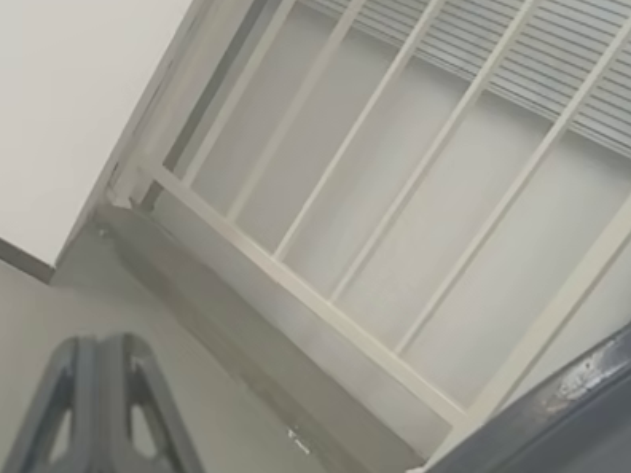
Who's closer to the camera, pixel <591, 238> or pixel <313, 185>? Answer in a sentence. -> In this photo, of pixel <591, 238> and pixel <313, 185>, the one closer to the camera is pixel <591, 238>.
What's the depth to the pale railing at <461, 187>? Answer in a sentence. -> The distance between the lens and the pale railing at <461, 187> is 135 cm.
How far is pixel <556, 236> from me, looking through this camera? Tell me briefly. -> The distance between the lens and pixel <556, 236> is 128 cm.
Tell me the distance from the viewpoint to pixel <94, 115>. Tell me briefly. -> The range from the camera to pixel <94, 115> is 135 cm.
